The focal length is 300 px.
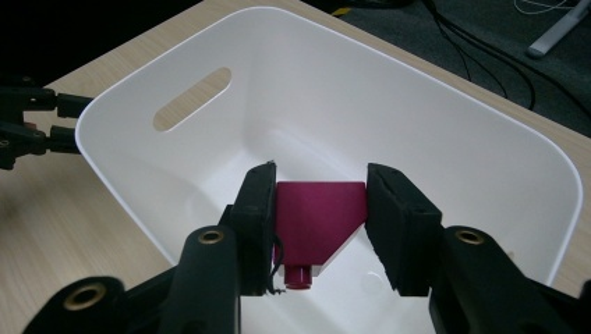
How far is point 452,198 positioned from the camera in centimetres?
24.2

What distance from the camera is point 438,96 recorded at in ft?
0.650

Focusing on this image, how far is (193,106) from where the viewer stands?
39.1 centimetres

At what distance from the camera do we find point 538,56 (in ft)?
4.299

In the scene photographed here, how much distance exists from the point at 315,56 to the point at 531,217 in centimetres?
18.7

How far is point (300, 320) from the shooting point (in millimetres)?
255

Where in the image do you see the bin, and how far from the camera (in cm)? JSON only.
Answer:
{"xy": [487, 131], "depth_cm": 18.8}

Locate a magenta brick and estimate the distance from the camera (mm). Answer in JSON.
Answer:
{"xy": [317, 223], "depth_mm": 97}

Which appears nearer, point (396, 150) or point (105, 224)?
point (396, 150)

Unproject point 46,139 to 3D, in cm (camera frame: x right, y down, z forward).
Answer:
(-20.4, -2.3, 24.8)

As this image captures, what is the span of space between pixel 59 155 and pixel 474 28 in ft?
5.665

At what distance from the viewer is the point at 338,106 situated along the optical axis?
275 mm

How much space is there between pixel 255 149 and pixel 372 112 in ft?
0.477

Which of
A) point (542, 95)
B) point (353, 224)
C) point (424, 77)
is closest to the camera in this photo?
point (353, 224)

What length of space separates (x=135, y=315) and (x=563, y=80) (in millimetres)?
1706

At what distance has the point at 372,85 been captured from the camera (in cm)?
23.1

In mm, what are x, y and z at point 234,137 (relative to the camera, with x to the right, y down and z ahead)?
(-64, -33, 329)

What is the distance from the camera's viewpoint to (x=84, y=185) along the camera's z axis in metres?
0.334
